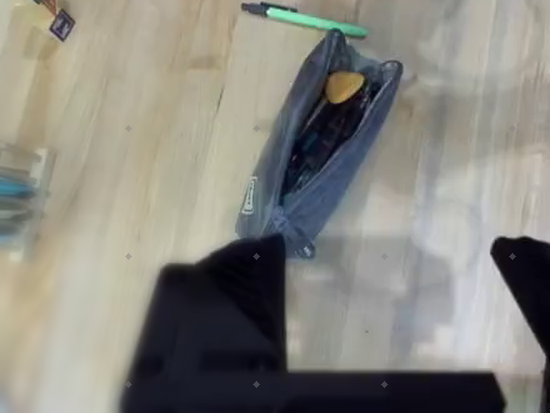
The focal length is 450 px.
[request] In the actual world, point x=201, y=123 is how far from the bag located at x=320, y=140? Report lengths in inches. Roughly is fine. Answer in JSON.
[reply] {"value_in": 6}
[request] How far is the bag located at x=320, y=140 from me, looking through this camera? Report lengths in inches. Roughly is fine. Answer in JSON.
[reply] {"value_in": 18}
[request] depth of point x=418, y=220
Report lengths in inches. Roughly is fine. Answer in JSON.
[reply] {"value_in": 19}
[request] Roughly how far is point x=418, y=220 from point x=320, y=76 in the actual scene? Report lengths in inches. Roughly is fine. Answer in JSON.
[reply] {"value_in": 7}
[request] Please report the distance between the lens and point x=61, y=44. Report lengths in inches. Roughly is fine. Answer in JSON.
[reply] {"value_in": 22}
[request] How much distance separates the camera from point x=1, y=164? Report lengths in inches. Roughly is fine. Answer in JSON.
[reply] {"value_in": 21}
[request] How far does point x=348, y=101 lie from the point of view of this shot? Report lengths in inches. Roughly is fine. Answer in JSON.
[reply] {"value_in": 18}
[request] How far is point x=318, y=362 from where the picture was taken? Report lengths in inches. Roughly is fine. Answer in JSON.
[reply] {"value_in": 18}
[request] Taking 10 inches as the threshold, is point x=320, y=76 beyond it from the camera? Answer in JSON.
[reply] {"value": true}
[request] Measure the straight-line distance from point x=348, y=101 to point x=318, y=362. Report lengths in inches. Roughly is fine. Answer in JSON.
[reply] {"value_in": 11}
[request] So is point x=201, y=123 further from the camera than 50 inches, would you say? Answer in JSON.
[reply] {"value": false}
